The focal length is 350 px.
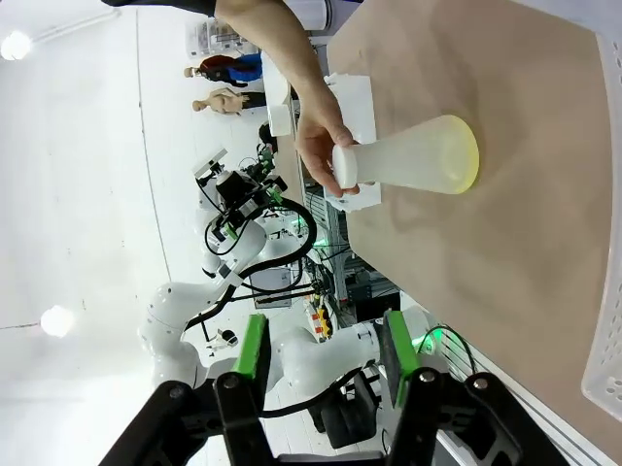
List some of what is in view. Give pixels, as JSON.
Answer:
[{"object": "flask", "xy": [418, 159]}]

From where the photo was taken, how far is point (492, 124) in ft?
1.157

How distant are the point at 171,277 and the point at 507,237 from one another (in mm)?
4731

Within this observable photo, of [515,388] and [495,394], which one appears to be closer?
[495,394]

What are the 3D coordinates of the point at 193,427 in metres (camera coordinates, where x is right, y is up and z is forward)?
(-0.037, -0.059, 0.094)

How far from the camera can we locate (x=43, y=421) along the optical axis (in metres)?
2.776

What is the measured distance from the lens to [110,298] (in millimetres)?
4366

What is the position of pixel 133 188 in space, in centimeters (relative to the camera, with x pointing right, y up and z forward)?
(-236.5, 65.5, 417.3)

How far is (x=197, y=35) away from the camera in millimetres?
3855

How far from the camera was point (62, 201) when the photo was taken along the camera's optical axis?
394.4 centimetres

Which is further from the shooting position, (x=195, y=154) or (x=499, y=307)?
(x=195, y=154)

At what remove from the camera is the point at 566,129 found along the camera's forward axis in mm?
252

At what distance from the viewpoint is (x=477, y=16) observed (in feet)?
1.042

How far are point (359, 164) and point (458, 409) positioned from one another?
320 mm

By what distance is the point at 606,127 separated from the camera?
20.5cm

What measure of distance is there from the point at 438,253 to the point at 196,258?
4425 mm

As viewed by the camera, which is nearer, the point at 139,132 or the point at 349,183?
the point at 349,183

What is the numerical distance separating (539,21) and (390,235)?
1.711 ft
